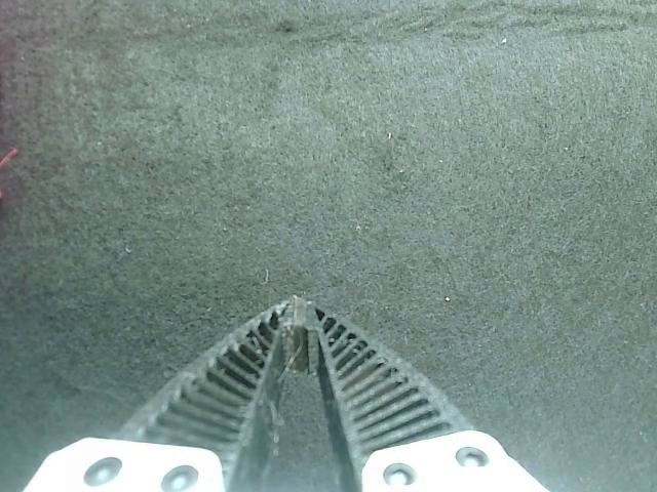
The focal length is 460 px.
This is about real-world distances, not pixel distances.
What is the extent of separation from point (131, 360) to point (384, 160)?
11.2cm

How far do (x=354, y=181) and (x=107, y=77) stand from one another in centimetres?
9.6

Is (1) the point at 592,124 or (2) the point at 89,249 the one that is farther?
(1) the point at 592,124

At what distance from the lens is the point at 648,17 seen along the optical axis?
21.4 centimetres

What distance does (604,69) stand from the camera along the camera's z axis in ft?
0.67

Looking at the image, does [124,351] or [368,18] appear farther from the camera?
[368,18]

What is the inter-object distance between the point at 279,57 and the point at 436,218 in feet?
0.28

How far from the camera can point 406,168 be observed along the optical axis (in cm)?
17.7

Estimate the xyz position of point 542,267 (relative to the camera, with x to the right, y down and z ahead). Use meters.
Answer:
(0.083, 0.010, 0.177)

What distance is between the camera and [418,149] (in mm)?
180

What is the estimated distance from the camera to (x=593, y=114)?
7.76 inches

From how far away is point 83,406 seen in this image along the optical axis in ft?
0.47

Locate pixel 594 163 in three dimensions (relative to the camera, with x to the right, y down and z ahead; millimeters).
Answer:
(111, -31, 192)

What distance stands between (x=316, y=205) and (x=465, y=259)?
0.193 feet

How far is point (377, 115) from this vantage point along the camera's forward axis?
18.0 centimetres

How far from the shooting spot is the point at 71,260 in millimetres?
152

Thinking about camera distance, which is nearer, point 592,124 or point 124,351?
point 124,351

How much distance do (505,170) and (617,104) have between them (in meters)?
0.07

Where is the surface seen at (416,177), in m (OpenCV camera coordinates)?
(0.035, -0.024, 0.177)

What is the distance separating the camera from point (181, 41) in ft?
0.57

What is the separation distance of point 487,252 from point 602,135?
7.6 cm
